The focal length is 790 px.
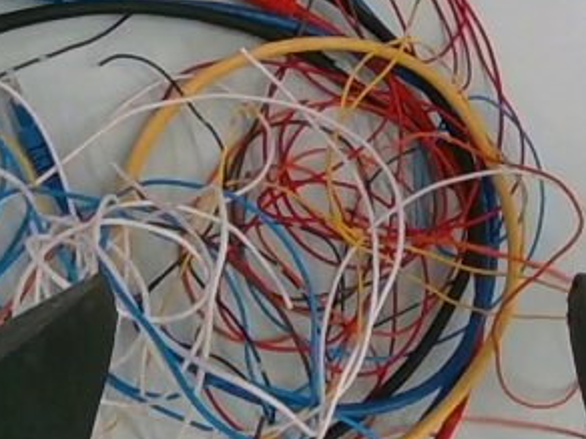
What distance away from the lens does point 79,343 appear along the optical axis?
133 mm

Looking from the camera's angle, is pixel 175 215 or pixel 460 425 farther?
pixel 460 425

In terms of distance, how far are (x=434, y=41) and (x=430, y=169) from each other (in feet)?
0.241

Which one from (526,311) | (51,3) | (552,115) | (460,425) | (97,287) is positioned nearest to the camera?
(97,287)

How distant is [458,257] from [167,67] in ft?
0.509

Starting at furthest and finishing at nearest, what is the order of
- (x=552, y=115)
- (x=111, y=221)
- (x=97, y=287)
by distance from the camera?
(x=552, y=115) → (x=111, y=221) → (x=97, y=287)

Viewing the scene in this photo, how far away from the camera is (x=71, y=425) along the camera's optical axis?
0.427 feet

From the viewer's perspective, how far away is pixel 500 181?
36.3 cm

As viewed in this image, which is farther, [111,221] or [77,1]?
[77,1]

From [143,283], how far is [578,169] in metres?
0.256

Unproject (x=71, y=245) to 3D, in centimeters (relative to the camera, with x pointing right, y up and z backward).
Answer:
(-8.1, -0.9, -29.3)

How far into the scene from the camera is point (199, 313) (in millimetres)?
319

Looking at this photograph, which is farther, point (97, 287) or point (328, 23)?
point (328, 23)

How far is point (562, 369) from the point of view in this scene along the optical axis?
15.89 inches

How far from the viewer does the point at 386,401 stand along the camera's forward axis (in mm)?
328

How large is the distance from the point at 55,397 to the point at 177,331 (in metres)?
0.195

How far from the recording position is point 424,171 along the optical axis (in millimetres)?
376

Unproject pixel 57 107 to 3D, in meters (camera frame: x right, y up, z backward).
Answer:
(-0.093, 0.045, -0.316)

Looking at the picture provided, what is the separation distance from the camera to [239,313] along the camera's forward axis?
32.9 cm

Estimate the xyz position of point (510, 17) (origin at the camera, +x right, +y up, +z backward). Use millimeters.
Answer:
(122, 113, -428)

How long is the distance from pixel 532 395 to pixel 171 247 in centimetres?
20.1

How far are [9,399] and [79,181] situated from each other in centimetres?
21.5

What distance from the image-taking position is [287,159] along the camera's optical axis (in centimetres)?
35.2
